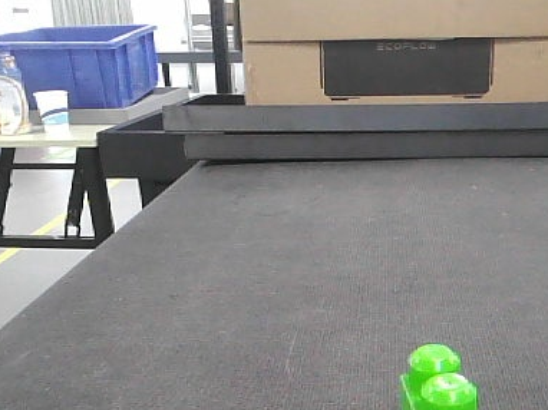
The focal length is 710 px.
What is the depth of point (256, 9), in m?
0.978
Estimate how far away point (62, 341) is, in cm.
51.2
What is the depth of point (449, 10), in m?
0.964
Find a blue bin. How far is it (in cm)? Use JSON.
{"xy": [104, 65], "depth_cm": 159.1}
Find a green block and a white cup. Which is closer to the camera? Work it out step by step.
Green block: pixel (438, 397), depth ≈ 32.4 cm
White cup: pixel (52, 101), depth ≈ 151.1 cm
Comparison: 32.4 < 151.1
Answer: green block
